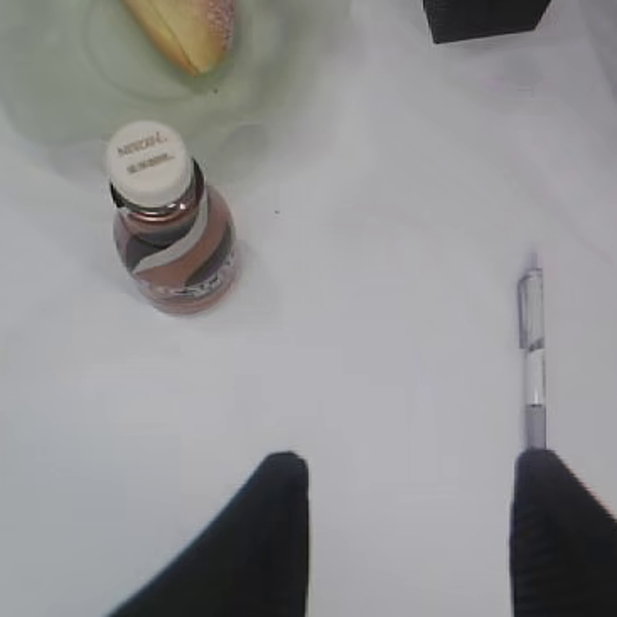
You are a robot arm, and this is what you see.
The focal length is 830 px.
**Question:** Moving the white cap @ (147,160) away from the photo's centre by pushing: which side is the pusher on, left or right?
**Answer:** right

**Question:** Compared with the spot now at the image centre, does the plate @ (31,9) slip out of the picture later or earlier when the camera turns left?
**Answer:** later

**Question:** If the gripper is at the image centre, which way, left or right, must it move in the image to reach the white cap @ (147,160)?
**Answer:** left

